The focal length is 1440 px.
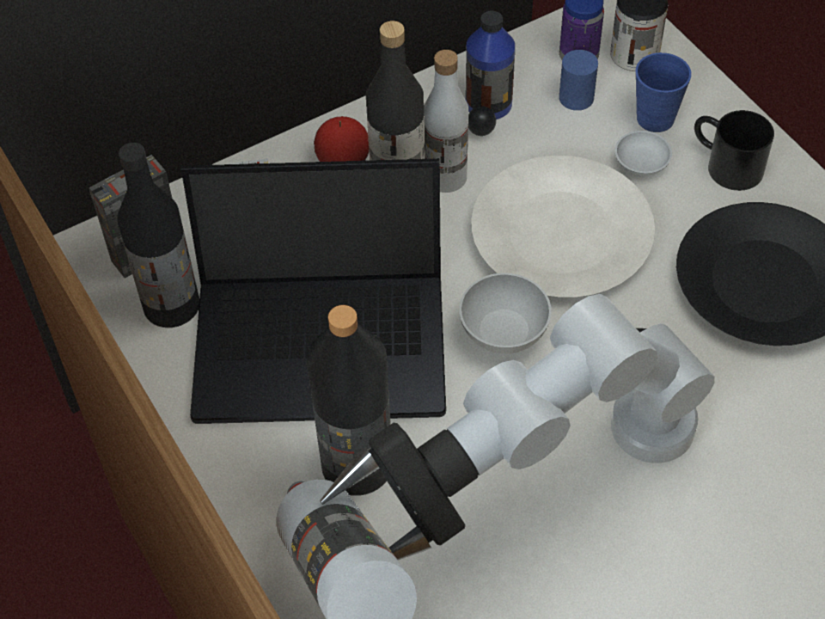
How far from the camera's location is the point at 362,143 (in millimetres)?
2005

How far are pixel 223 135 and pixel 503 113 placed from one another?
1.816 feet

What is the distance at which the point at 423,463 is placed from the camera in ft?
4.891

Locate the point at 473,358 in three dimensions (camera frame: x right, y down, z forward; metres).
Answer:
(0.078, 0.064, 1.858)

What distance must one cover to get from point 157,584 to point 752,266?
1.217 meters

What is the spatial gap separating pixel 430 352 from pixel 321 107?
2.601 ft

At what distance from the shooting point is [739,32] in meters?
3.325

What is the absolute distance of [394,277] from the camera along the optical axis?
1.919 m

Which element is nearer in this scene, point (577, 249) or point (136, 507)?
point (577, 249)

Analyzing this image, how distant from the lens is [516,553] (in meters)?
1.695

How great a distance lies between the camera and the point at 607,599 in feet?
5.442

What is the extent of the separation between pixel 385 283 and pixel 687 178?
46.4cm

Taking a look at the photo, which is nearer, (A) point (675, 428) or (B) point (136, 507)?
(A) point (675, 428)

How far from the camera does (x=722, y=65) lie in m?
3.263

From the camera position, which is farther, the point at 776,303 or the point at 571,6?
the point at 571,6

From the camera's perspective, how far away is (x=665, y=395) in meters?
1.645

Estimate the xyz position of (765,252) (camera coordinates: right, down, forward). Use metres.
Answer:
(0.477, -0.077, 1.946)

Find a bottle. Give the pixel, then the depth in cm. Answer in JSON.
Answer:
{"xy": [490, 66], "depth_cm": 201.5}
